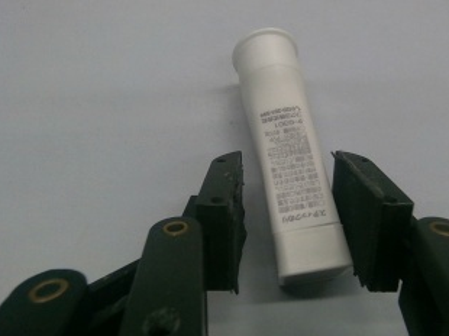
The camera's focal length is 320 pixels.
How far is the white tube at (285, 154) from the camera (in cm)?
9.4
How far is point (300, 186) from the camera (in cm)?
8.9
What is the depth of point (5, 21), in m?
0.166
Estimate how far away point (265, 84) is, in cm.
9.9
